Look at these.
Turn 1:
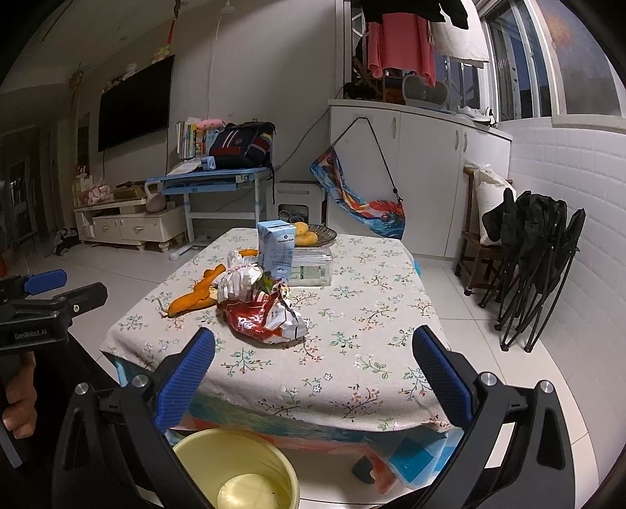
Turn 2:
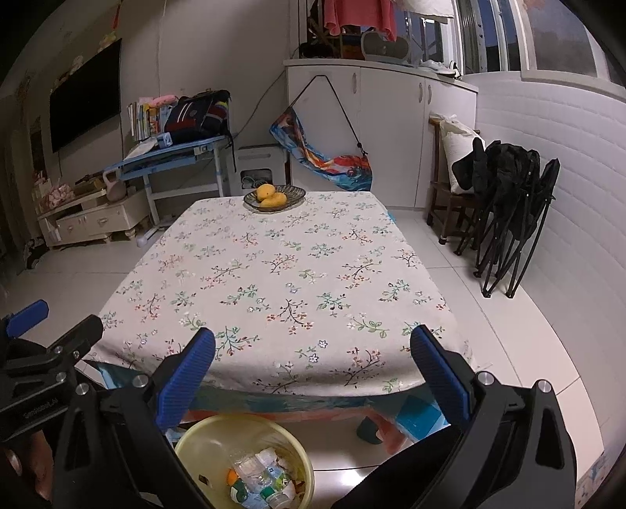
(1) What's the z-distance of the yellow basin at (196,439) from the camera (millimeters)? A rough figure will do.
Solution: Around 277 mm.
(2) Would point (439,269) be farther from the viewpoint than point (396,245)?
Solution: Yep.
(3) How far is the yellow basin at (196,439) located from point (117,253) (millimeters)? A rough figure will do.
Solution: Around 1547 mm.
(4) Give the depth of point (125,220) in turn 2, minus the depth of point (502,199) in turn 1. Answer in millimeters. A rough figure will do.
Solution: 305 mm.
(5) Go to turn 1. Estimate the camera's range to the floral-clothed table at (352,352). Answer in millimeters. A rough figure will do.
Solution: Around 270 mm.
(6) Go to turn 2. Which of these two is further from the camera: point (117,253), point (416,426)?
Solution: Point (117,253).
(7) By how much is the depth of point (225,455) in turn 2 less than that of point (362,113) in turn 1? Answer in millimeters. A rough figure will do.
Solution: 801 mm.
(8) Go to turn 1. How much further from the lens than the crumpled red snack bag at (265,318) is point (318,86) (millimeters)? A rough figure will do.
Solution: Around 1036 mm.
